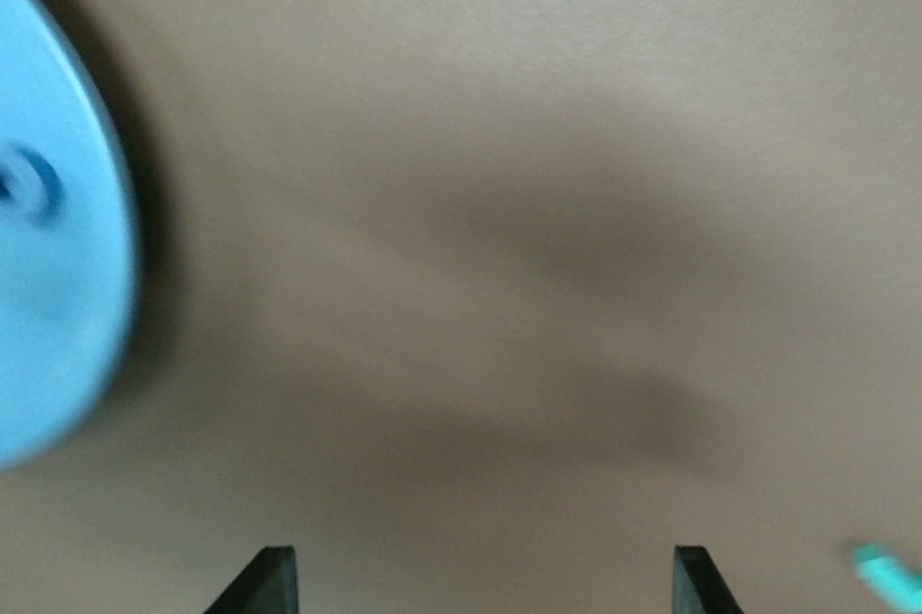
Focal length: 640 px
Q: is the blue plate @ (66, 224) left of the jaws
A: yes
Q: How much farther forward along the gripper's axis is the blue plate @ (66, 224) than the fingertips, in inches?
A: 1.9 in more.
